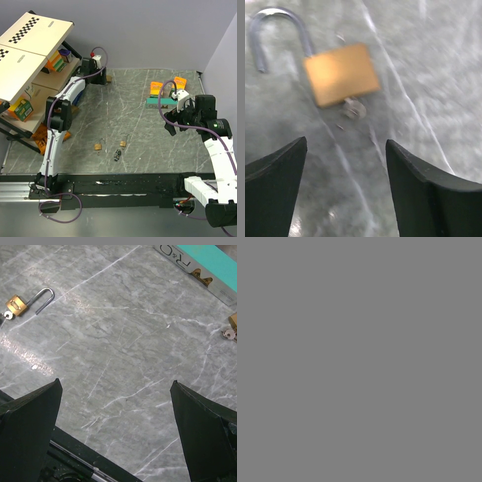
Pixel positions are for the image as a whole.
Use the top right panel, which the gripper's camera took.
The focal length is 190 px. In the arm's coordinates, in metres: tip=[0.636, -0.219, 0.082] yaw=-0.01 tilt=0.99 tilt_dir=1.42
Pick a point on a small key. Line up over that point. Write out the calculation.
Small key: pixel (354, 107)
Where the gripper would land: (336, 141)
Offset right in the image ≈ 0.019 m
Offset up in the image ≈ 0.036 m
Image right, in the arm's axes = (cos(yaw), sin(yaw)) = (cos(-0.01), sin(-0.01)) = (1.000, -0.010)
Image up, in the arm's axes = (-sin(yaw), cos(yaw)) = (0.010, 1.000)
Move = offset right × image right + offset up × image up = 0.019 × (1.000, -0.010) + 0.036 × (0.010, 1.000) = (0.019, 0.036) m
New position = tip + move = (0.636, -0.219) + (0.019, 0.036) = (0.655, -0.183) m
Length of the move = √(0.019² + 0.036²) = 0.041 m
Lined up before moving (within 0.02 m)? 0.041 ≥ 0.02, so no
